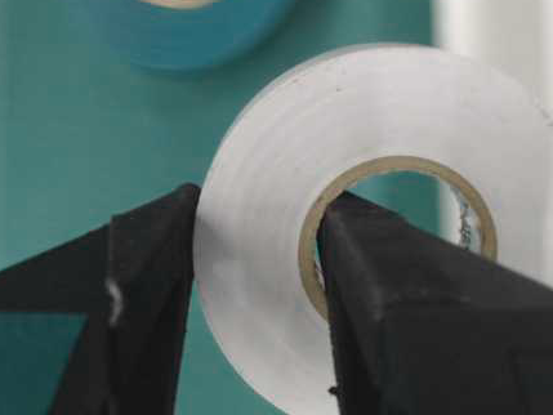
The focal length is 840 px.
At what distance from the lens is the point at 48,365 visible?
79mm

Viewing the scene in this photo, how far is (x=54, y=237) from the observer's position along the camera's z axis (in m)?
0.26

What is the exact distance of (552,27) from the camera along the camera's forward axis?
26.0 centimetres

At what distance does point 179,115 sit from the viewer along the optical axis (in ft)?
0.85

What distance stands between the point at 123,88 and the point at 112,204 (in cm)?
3.6

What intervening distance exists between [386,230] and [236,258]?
0.04 meters

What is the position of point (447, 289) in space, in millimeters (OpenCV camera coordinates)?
(20, 9, 97)

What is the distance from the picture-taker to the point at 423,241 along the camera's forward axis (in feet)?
0.38

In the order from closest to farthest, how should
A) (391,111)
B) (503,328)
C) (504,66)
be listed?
(503,328)
(391,111)
(504,66)

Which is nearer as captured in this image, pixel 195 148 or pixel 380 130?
pixel 380 130

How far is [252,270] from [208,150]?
11.4 centimetres

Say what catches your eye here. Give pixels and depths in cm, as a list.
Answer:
- white roll (270, 206): 15.0 cm

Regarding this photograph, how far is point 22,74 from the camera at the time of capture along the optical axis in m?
0.26

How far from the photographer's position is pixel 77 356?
81 mm

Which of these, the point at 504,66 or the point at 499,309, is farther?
the point at 504,66

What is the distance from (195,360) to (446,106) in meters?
0.14

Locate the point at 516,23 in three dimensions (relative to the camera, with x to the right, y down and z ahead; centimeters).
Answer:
(7.5, -5.7, 26.0)

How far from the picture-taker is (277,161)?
0.491ft
